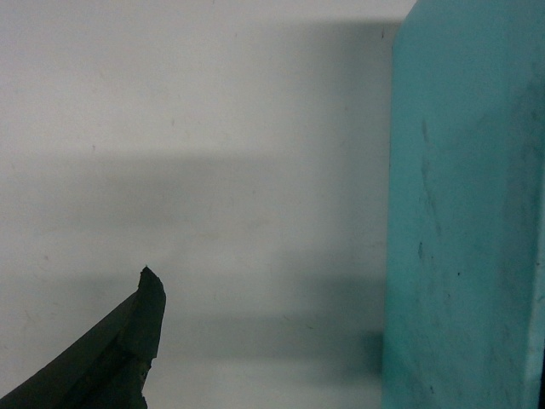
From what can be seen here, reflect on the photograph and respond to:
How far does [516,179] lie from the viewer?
0.071 m

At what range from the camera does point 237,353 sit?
15.4cm

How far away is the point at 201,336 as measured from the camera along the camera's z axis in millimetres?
151

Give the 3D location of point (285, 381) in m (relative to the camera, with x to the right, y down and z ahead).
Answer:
(0.003, 0.077, 0.157)

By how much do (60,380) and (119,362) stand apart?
0.013m

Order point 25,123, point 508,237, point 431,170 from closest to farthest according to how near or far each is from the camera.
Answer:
point 508,237 < point 431,170 < point 25,123

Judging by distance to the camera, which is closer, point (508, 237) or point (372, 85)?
point (508, 237)

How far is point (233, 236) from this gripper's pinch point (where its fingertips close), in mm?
56

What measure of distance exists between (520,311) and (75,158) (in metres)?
0.157

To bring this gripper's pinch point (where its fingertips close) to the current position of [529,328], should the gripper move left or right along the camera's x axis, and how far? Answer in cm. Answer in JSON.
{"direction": "right", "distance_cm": 3.8}

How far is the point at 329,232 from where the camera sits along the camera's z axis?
0.498 ft

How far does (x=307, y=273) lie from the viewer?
15.1 centimetres

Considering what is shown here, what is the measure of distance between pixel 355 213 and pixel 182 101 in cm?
8.7

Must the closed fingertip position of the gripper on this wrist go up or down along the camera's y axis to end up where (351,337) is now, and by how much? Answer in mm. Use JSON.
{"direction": "down", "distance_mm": 34}

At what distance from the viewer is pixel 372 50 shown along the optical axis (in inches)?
5.64

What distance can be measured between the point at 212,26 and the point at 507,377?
0.150 meters

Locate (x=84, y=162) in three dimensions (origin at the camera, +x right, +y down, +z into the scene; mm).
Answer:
(-80, -21, 141)

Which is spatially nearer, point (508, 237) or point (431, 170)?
point (508, 237)

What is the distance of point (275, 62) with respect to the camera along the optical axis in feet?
0.463

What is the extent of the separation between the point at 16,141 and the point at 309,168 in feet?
0.394

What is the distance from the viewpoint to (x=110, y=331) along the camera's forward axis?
0.250ft

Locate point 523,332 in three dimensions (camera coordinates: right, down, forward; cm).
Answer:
(4.8, 2.3, 6.7)

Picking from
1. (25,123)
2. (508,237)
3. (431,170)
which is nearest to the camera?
(508,237)

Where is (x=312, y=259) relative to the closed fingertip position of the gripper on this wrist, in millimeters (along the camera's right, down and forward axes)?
(6, -2, 51)

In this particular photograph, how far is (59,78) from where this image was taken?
0.451ft

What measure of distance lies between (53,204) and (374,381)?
0.528ft

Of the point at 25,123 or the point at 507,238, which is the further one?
the point at 25,123
